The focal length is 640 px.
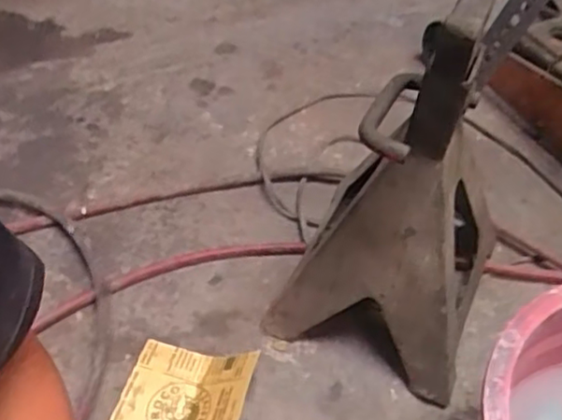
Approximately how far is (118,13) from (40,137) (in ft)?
1.363

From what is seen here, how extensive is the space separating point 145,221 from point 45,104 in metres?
0.287

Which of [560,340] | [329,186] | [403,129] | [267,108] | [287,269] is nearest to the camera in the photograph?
[560,340]

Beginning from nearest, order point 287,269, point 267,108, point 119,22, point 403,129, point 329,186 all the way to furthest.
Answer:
1. point 403,129
2. point 287,269
3. point 329,186
4. point 267,108
5. point 119,22

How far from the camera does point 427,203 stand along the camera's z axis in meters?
0.585

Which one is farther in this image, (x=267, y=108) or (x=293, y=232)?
(x=267, y=108)

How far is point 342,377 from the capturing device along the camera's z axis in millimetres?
687

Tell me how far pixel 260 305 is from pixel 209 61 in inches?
19.32

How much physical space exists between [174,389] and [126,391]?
0.047m

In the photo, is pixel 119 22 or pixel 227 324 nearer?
pixel 227 324

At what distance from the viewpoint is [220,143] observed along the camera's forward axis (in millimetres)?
954

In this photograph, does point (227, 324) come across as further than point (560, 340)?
Yes

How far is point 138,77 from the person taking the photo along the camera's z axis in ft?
3.476

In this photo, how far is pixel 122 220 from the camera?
0.824 m

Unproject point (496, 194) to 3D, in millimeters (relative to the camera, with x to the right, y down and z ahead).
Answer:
(297, -21, 877)

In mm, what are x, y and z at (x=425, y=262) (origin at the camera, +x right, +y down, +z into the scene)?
(138, 50, 609)

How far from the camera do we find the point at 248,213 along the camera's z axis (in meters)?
0.851

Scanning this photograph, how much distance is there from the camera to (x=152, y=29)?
1.218m

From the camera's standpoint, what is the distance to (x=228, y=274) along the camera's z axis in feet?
2.569

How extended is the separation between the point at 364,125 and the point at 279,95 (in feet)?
1.632

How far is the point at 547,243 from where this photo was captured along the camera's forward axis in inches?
33.04

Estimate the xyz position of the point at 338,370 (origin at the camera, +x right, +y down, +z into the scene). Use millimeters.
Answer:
(63, 173, 693)

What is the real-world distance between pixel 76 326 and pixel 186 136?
34.9cm
